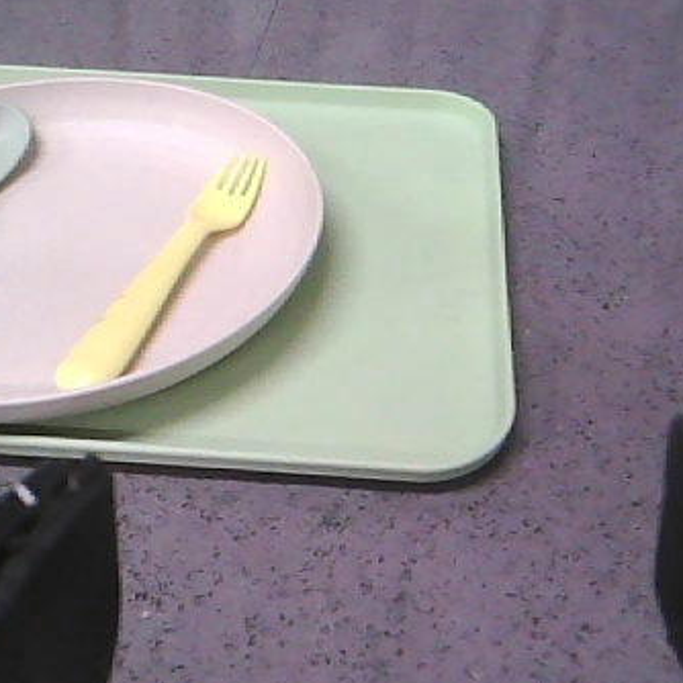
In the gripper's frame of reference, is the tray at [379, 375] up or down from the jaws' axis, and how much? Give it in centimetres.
down 11

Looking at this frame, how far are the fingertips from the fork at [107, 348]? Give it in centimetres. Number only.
28

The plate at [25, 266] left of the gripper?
Yep.

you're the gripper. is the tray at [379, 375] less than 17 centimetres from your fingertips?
Nope.

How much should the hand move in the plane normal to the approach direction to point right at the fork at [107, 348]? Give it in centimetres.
left 10, down 10

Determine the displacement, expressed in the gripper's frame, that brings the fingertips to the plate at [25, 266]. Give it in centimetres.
left 15, down 9, forward 30

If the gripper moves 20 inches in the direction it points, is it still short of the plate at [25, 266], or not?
Nope.

